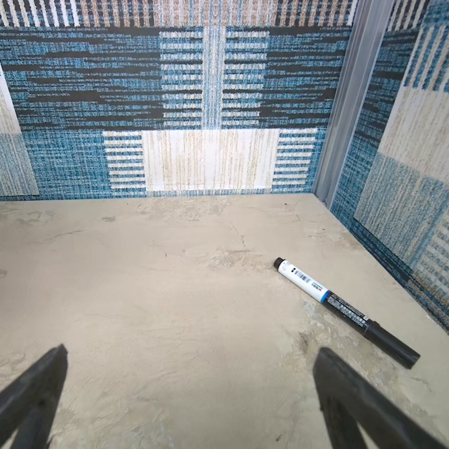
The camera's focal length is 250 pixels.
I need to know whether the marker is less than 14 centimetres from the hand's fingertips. No
